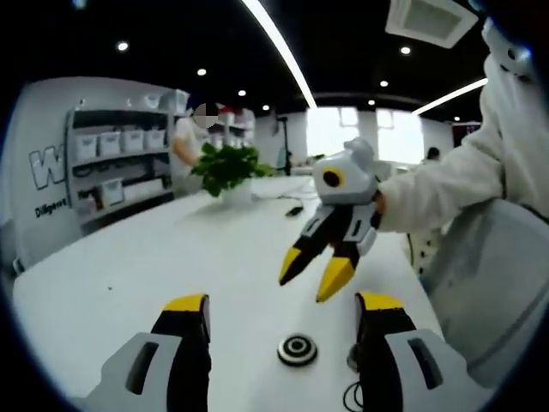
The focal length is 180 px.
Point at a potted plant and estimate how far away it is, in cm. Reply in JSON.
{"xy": [227, 167], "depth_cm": 71.9}
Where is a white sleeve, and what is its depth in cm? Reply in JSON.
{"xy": [424, 197], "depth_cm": 22.9}
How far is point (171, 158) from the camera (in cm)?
202.5
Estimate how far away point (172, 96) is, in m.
1.922
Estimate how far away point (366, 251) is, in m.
0.181
